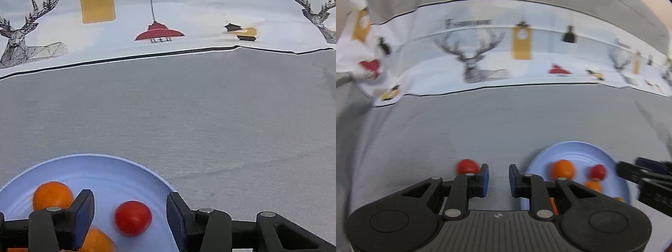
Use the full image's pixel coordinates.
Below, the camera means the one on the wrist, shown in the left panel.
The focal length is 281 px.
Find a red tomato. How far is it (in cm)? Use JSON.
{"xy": [132, 218], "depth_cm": 22.7}
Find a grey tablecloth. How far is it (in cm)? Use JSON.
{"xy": [171, 113], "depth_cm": 33.5}
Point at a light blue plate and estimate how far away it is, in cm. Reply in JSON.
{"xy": [152, 177], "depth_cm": 25.3}
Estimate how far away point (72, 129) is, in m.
0.33
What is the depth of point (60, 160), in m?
0.27
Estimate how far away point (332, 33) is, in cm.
46.6
